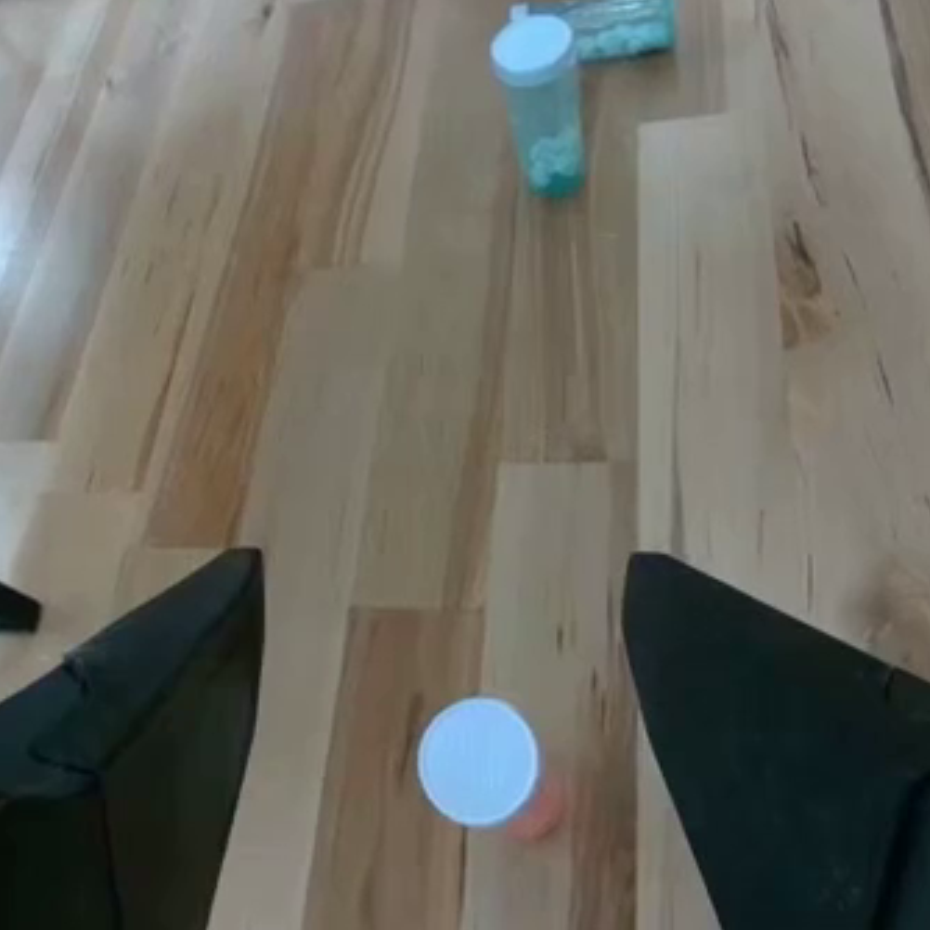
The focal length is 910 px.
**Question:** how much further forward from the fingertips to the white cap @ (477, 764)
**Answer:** Approximately 6.0 centimetres

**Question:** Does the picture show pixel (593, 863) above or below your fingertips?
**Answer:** Below

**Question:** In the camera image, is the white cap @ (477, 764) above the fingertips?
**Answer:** No

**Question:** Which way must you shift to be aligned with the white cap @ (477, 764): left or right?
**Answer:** Right

